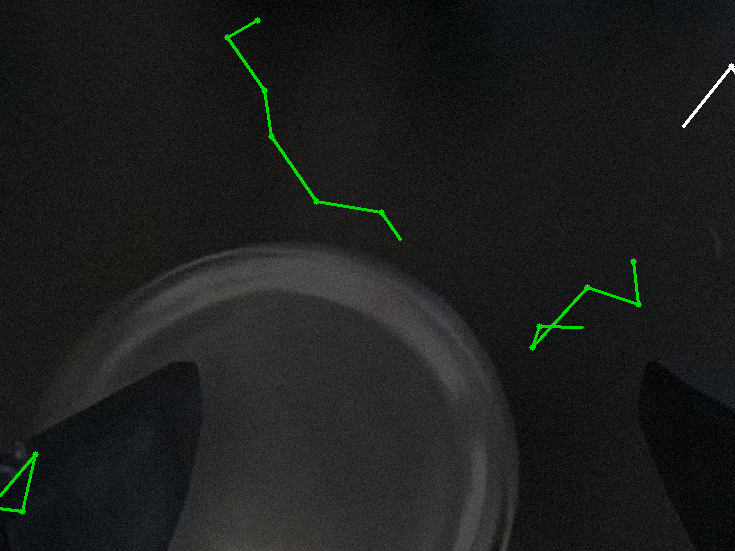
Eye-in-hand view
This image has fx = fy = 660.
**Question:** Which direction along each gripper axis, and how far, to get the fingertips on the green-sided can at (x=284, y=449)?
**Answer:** left 3.0cm, down 2.7cm and forward 2.6cm

